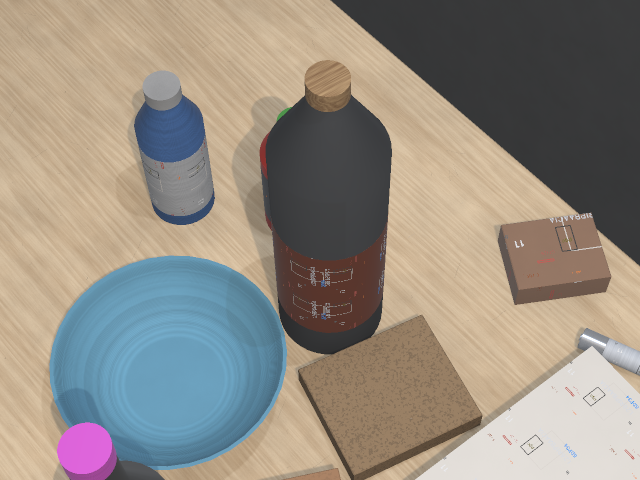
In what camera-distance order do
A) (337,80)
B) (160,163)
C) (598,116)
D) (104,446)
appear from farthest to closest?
(598,116) → (160,163) → (337,80) → (104,446)

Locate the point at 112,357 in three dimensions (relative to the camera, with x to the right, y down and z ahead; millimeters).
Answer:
(-172, 97, 1037)

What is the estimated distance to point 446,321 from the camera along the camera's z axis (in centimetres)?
106.0

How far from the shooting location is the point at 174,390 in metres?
1.03

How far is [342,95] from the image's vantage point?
0.80 metres

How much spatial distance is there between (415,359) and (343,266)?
0.14m

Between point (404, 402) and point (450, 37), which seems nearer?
point (404, 402)

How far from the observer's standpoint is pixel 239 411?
39.59 inches

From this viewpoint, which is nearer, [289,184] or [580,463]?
[289,184]

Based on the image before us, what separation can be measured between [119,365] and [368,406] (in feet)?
0.69

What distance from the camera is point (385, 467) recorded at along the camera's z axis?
3.238 ft

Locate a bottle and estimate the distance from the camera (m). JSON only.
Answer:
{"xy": [174, 151], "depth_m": 1.019}

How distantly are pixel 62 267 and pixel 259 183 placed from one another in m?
0.19

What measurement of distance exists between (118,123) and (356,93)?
0.23 m

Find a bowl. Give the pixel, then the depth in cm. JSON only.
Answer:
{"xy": [170, 360], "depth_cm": 104.0}

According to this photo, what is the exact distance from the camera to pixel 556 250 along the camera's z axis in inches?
41.84

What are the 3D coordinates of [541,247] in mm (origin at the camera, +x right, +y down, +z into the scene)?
(188, 6, 1064)

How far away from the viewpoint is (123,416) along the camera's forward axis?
1013 mm

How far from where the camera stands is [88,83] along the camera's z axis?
1.20 metres
